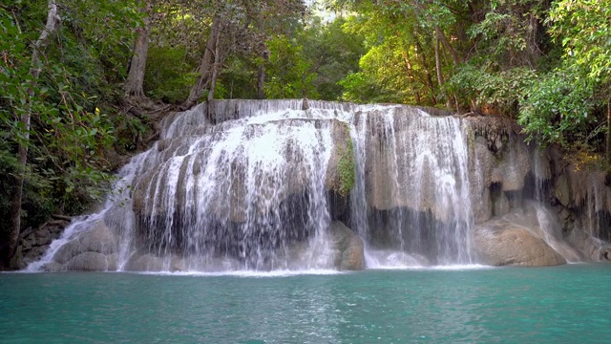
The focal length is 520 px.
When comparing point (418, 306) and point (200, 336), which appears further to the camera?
point (418, 306)

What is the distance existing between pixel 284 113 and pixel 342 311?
40.8ft

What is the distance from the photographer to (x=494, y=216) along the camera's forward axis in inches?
592

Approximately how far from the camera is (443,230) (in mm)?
14562

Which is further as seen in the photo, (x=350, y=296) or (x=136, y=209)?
(x=136, y=209)

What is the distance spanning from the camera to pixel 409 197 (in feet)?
48.2

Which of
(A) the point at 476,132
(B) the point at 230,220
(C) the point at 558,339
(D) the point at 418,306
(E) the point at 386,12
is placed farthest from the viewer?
(E) the point at 386,12

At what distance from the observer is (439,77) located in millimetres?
20000

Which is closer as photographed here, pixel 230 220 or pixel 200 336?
pixel 200 336

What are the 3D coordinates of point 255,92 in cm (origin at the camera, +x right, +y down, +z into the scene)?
(-303, -482, 3161)

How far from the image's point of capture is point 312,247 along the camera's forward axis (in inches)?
521

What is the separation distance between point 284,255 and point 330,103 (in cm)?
727

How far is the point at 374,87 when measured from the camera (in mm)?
26234

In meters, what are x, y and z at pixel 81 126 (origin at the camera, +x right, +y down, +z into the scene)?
(-2.55, -0.52, 5.94)

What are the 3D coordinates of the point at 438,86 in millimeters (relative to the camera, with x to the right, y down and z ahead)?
(5492, -3524, 21547)

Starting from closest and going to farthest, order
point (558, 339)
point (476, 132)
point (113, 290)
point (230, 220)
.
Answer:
point (558, 339) → point (113, 290) → point (230, 220) → point (476, 132)

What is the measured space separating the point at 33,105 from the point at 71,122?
3.21 feet

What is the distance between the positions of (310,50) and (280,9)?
72.3 ft

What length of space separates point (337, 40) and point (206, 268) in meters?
23.8

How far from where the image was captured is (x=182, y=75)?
23812 mm

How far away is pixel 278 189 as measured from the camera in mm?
13547

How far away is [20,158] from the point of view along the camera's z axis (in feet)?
37.1

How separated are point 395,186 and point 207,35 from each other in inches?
502
